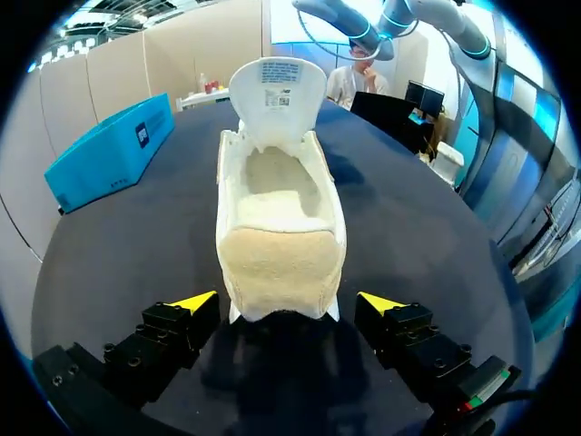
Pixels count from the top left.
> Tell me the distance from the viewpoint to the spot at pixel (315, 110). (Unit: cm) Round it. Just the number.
15
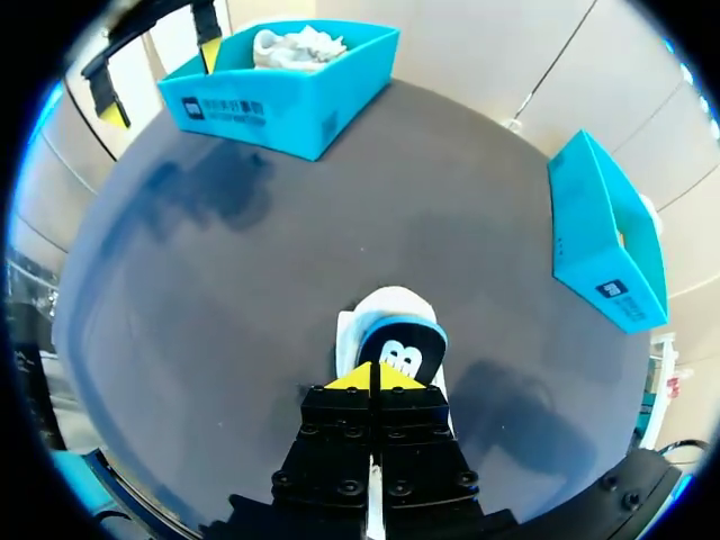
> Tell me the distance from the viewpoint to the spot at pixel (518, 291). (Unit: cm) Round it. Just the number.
29
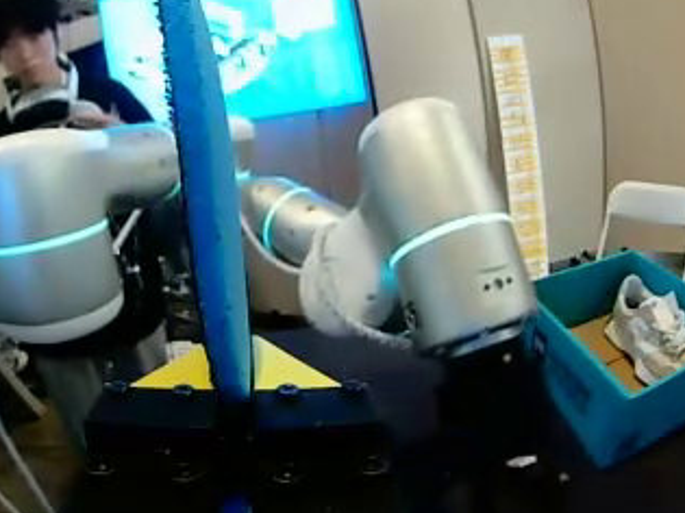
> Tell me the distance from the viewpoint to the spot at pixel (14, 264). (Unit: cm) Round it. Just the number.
30
